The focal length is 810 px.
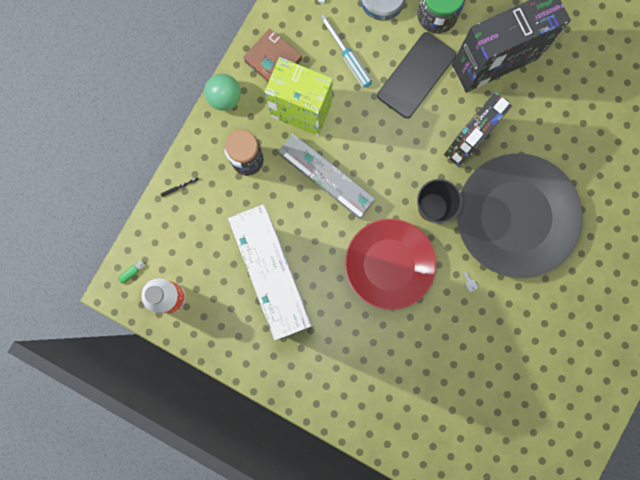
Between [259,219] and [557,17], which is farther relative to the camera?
[557,17]

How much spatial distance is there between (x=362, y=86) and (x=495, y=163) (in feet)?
0.926

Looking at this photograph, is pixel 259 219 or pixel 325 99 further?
pixel 325 99

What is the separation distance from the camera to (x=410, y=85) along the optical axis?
4.942ft

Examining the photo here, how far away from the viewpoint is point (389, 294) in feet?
4.814

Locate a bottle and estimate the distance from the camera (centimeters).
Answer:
(163, 296), 133.6 centimeters

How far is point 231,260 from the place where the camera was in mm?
1481

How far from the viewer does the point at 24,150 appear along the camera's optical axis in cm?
225.5

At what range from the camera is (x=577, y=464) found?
4.739 ft

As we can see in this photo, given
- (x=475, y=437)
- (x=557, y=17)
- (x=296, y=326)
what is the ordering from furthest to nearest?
(x=475, y=437)
(x=557, y=17)
(x=296, y=326)

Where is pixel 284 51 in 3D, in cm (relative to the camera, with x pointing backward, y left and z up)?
(-149.4, 6.5, 34.7)

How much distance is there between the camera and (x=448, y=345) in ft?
4.809

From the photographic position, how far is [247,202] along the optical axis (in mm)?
1492

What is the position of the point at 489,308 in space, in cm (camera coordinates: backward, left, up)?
(-147.3, -30.7, -12.4)

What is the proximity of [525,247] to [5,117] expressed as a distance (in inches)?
59.80

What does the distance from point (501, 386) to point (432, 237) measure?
0.295 m

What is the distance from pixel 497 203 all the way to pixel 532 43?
293 mm

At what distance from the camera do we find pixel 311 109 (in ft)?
4.397
